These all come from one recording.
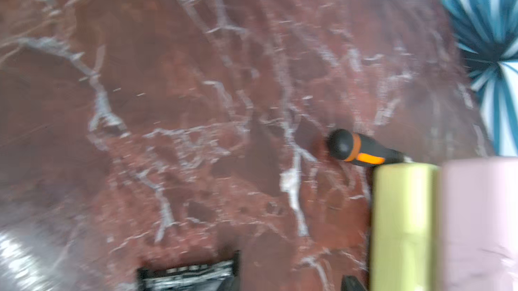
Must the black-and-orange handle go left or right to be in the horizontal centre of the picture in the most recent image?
left
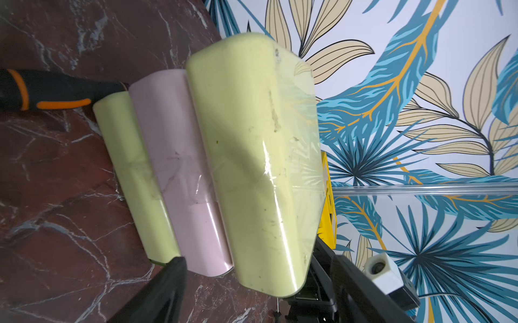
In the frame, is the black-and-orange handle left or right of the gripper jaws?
left
